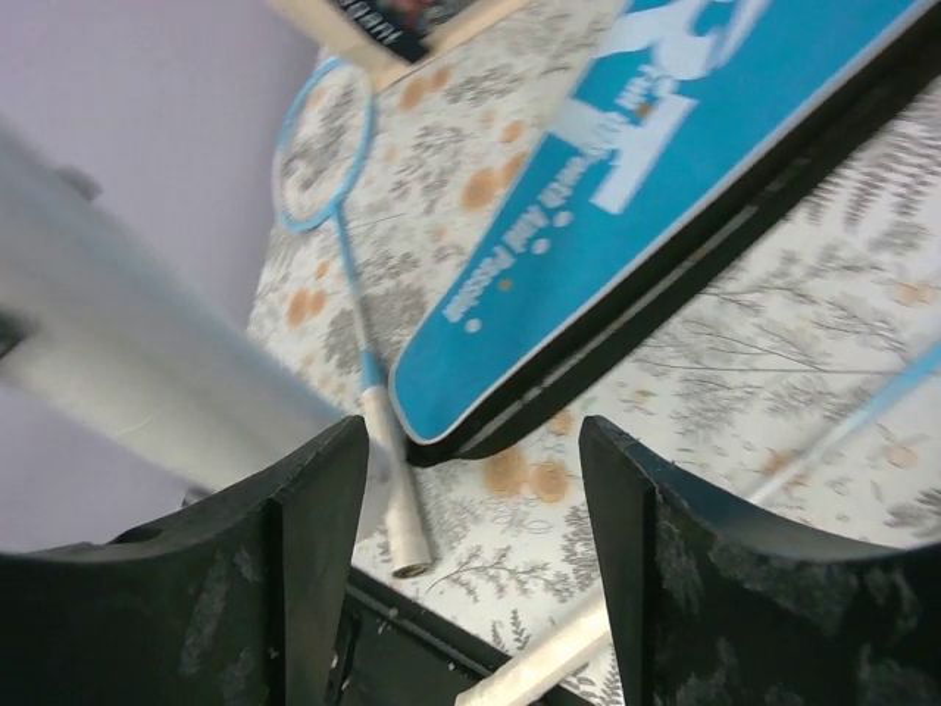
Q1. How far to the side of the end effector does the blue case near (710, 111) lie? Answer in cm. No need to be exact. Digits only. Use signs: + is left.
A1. -14

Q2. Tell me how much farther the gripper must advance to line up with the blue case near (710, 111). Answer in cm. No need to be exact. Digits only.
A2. 25

